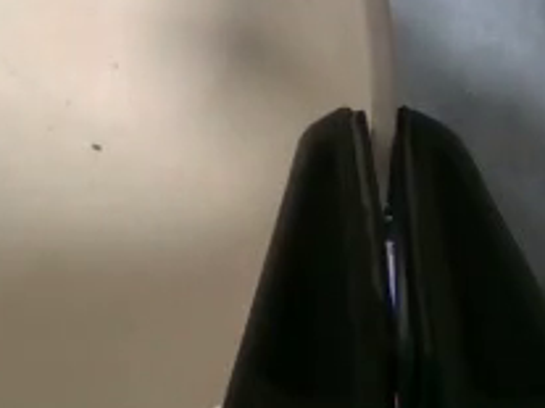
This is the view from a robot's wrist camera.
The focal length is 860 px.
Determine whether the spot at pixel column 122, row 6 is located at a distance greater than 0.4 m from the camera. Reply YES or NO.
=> NO
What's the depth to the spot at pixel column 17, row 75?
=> The depth is 0.188 m.
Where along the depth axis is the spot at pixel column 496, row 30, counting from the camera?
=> 0.668 m from the camera.
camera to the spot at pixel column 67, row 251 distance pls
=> Roughly 0.185 m from the viewpoint.
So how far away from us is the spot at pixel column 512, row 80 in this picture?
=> Depth: 0.667 m.
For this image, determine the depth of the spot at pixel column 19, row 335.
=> Estimated at 0.176 m.
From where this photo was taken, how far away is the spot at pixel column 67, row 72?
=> Approximately 0.186 m.
